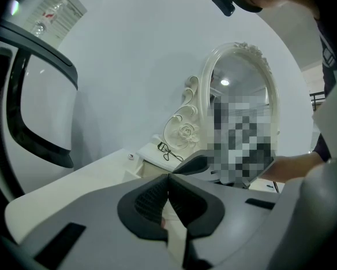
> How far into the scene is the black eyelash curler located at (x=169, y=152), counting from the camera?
approx. 30.2 cm
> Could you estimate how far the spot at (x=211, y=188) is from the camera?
approx. 6.8 cm
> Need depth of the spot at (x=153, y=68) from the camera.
approx. 34.8 cm
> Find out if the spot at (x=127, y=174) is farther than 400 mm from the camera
no
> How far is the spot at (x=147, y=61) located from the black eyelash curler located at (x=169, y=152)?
approx. 43.7 cm
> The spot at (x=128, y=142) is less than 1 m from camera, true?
yes
